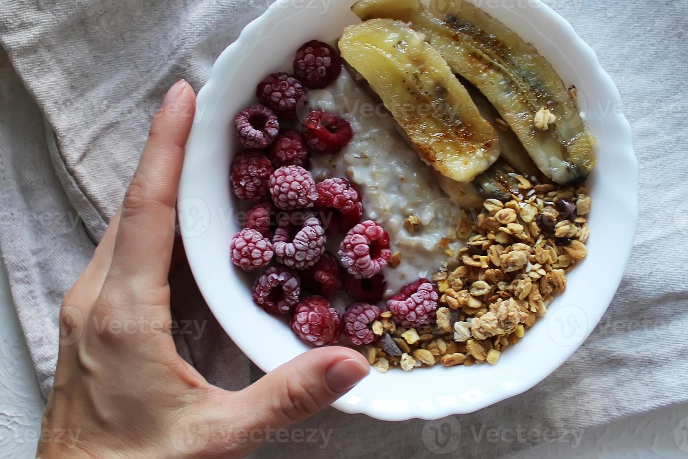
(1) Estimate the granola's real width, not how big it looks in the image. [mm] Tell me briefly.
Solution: 43 mm
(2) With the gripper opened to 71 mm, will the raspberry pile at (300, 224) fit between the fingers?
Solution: yes
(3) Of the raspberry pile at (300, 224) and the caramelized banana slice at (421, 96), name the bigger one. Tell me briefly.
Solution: The raspberry pile is bigger in reality.
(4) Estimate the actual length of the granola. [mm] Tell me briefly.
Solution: Looks like 94 mm.
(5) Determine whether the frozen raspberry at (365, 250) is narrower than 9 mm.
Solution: no
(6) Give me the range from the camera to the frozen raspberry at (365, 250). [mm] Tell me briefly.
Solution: I'd say 318 mm.
